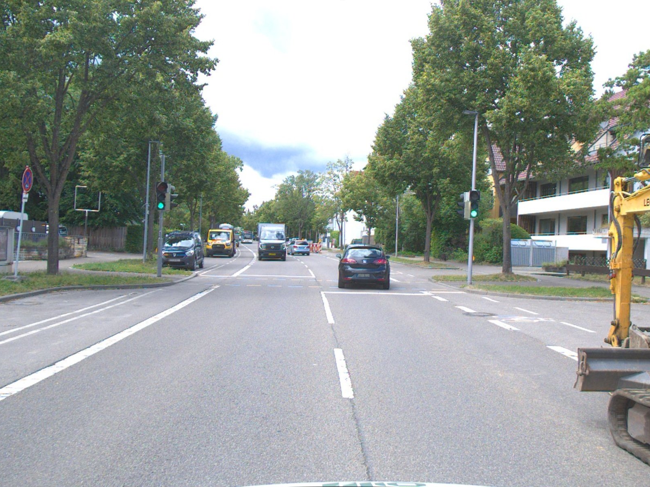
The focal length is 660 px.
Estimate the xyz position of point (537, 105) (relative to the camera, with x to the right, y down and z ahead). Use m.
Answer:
(7.87, -4.86, 24.05)

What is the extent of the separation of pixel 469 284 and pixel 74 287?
13.7m

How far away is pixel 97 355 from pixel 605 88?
2193 centimetres

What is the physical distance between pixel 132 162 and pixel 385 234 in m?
44.9

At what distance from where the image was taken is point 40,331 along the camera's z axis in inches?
426

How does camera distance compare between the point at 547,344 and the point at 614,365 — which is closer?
the point at 614,365

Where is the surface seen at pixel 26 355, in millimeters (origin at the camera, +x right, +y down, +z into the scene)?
(-3877, 1391, 8615)

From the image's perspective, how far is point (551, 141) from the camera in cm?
2707

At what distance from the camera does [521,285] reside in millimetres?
23858

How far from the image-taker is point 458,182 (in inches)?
1700

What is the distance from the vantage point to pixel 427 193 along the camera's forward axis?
143 feet

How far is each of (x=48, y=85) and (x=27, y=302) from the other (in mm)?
5822

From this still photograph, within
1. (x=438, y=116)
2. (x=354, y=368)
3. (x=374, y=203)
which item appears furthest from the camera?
(x=374, y=203)

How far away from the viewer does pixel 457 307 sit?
52.9ft

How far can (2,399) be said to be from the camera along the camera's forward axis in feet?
20.7

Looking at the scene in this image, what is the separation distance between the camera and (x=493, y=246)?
137 feet

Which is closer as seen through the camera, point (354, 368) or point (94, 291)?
point (354, 368)

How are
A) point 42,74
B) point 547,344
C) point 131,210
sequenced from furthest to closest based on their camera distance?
point 131,210
point 42,74
point 547,344

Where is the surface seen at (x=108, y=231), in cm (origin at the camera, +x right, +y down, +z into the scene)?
(-1676, -85, 5119)

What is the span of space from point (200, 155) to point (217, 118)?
2.18 meters

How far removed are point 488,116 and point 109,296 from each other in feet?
49.3

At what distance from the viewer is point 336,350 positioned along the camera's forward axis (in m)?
9.36

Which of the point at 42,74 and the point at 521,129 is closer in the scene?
the point at 42,74
